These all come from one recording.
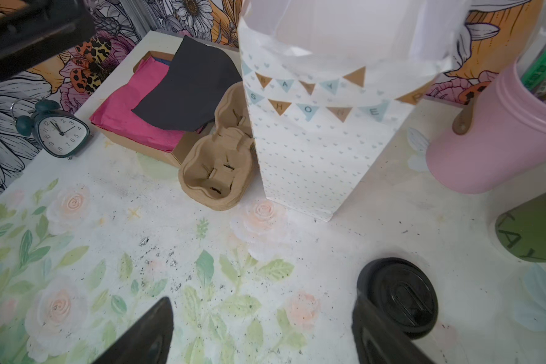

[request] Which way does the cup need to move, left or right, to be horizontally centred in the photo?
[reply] left
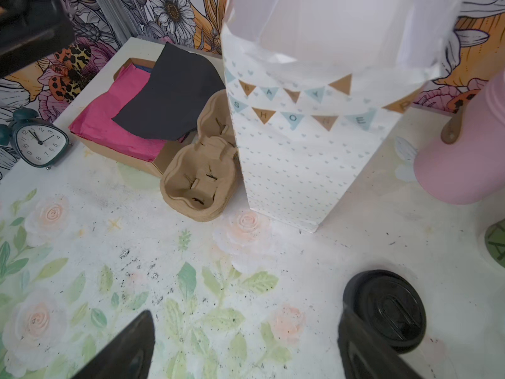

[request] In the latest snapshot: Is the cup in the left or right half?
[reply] right
